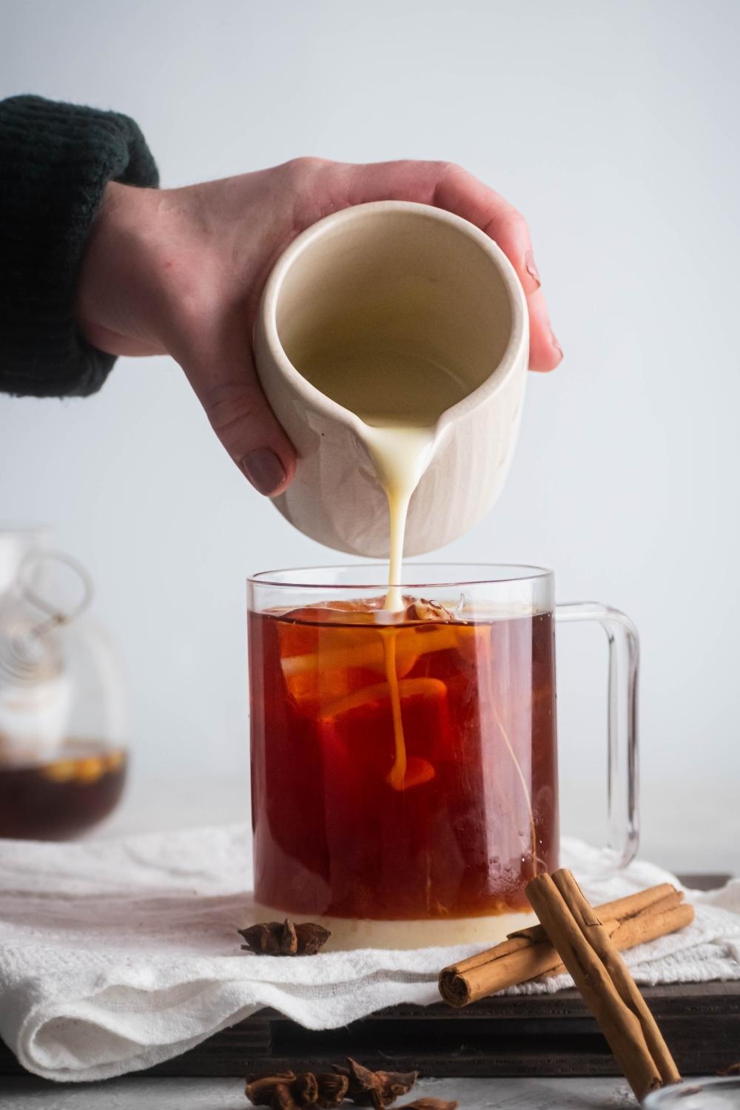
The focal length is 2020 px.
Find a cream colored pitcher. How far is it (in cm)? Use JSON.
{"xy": [395, 361], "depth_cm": 60.1}
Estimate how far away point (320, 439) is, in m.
0.54
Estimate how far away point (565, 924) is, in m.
0.51
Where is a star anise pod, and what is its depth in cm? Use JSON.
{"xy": [284, 938], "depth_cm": 53.5}
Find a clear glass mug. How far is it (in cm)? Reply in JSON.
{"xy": [418, 747], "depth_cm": 53.9}
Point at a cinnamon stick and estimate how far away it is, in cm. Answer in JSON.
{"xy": [546, 958], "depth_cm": 51.9}
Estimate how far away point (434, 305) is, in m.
0.59
